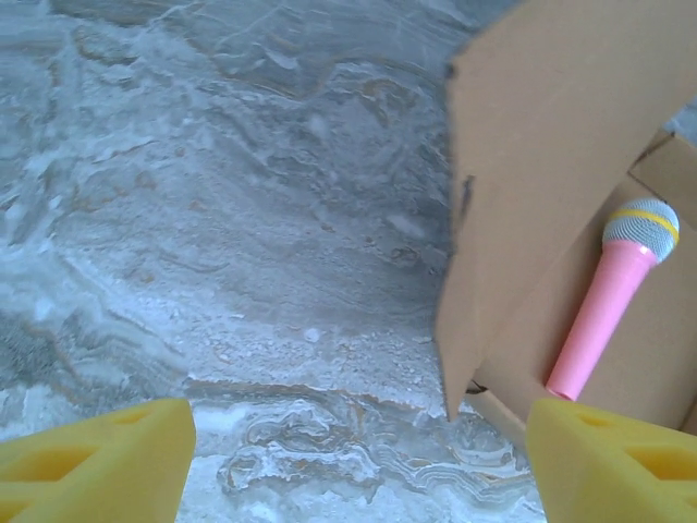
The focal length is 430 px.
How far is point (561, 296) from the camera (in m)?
0.351
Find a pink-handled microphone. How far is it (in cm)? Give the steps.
Position in the image: (643, 233)
Endpoints: (552, 372), (661, 201)
Span in the image = sqrt((661 - 552)^2 + (372 - 201)^2) = 203 px
True span ≈ 16.0 cm
Distance = focal length * true span / span in the image = 430 * 16.0 / 203 = 33.9 cm
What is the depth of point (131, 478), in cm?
7.0
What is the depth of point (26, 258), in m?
0.284
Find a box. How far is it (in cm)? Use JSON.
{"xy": [562, 95], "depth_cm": 16.6}
